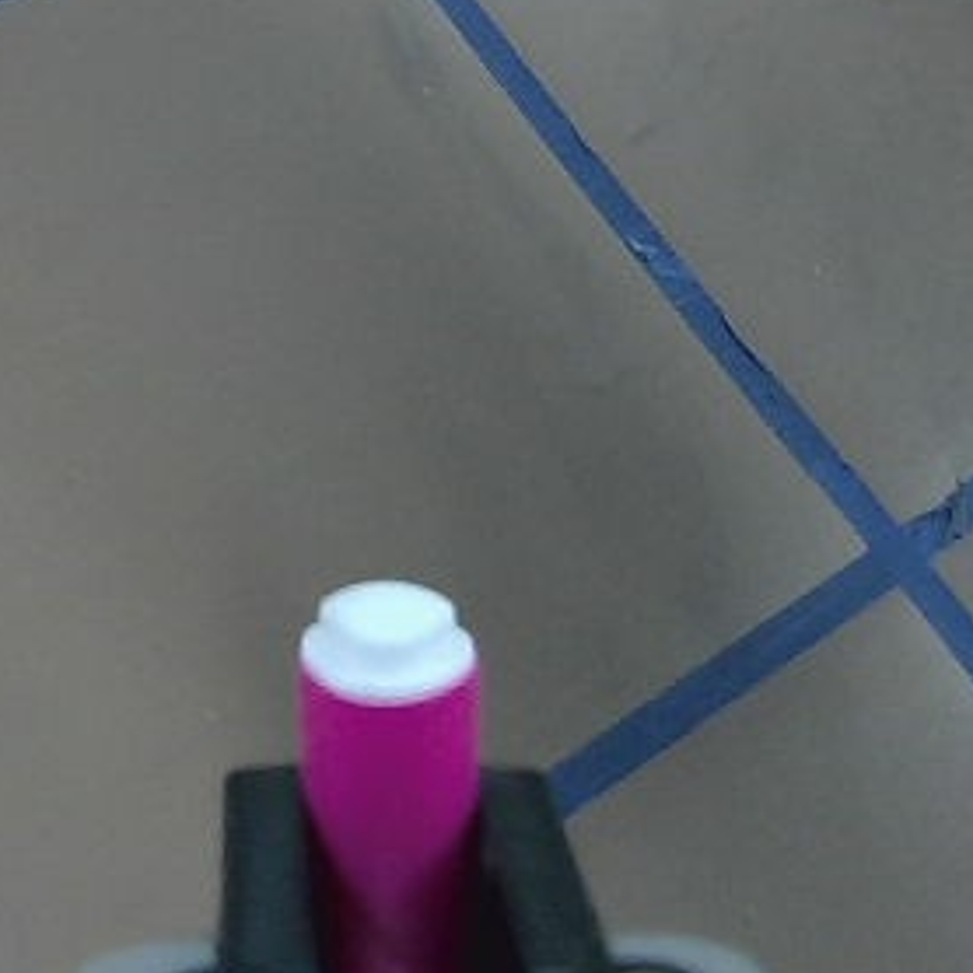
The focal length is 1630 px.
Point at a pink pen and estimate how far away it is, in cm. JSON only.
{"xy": [390, 680], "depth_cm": 13.5}
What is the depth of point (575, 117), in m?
0.421
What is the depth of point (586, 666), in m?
0.356
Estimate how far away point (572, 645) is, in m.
0.357
